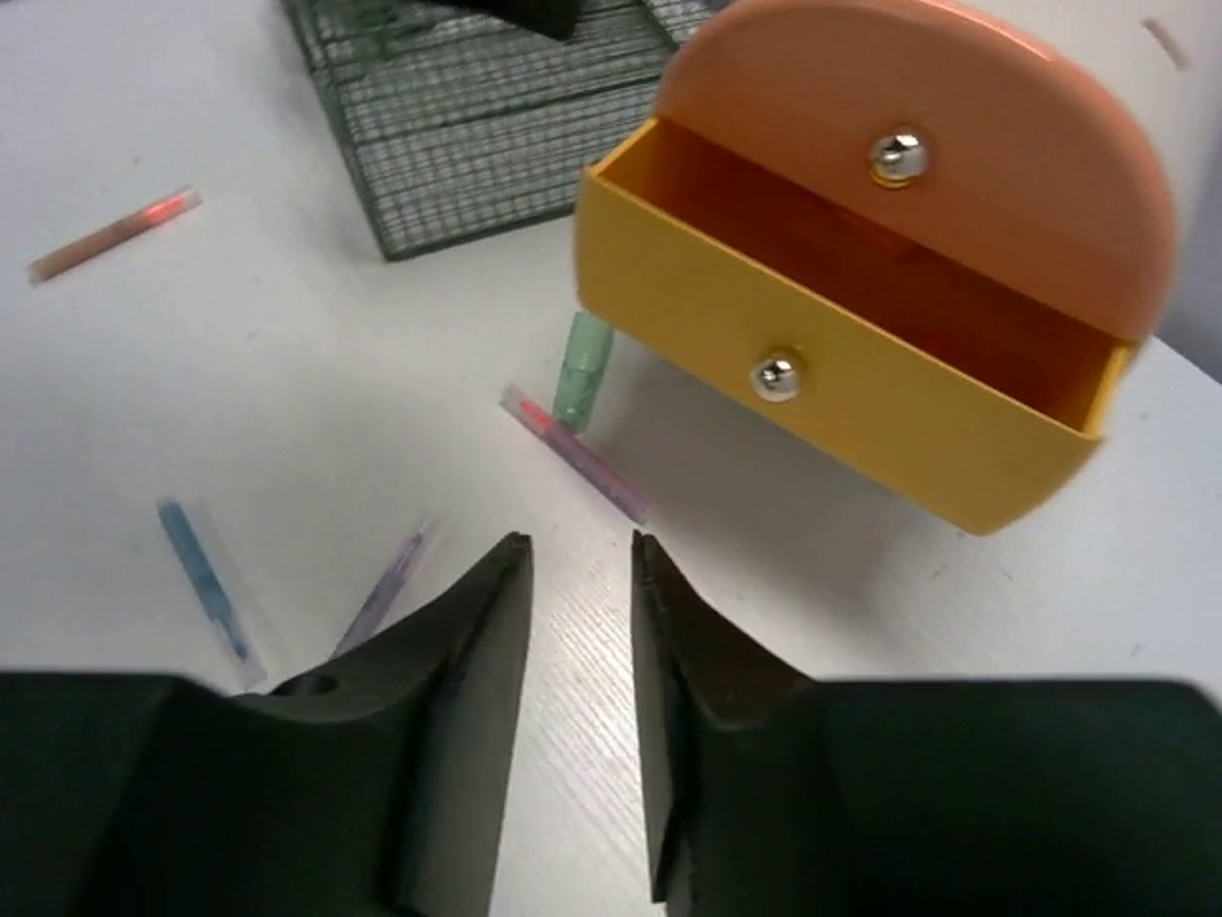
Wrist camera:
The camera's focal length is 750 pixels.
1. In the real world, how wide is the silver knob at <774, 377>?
The silver knob at <774, 377> measures 2.0 cm across.
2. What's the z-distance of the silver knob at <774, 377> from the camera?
The range from the camera to the silver knob at <774, 377> is 30.4 cm.
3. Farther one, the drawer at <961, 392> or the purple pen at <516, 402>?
Of the drawer at <961, 392> and the purple pen at <516, 402>, the camera is farther from the purple pen.
